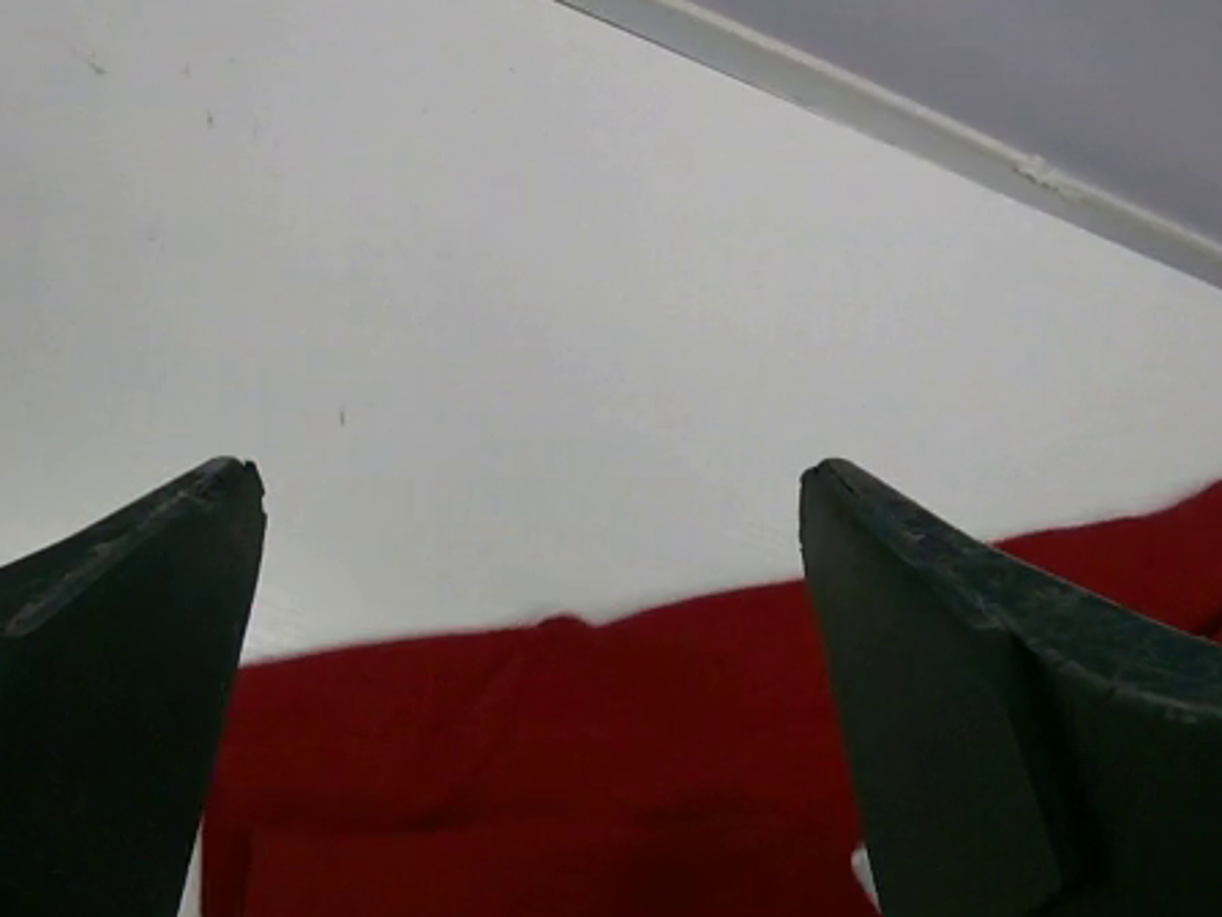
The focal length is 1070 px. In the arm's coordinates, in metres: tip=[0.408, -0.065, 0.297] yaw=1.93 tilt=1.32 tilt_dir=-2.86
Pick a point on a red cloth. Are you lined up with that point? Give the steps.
Red cloth: at (563, 809)
Where the gripper would land if lowered vertically: (332, 703)
Error right in the image ≈ 0.088 m
Error up in the image ≈ -0.035 m
Image right, in the arm's axes = (cos(yaw), sin(yaw)) = (cos(1.93), sin(1.93)) = (-0.352, 0.936)
Image up, in the arm's axes = (-sin(yaw), cos(yaw)) = (-0.936, -0.352)
Move = error right × image right + error up × image up = 0.088 × (-0.352, 0.936) + (-0.035) × (-0.936, -0.352) = (0.002, 0.095) m
Goal = tip + move = (0.408, -0.065) + (0.002, 0.095) = (0.410, 0.030) m
Distance to move = √(0.002² + 0.095²) = 0.095 m
Lined up (within 0.02 m)? 0.095 ≥ 0.02, so no
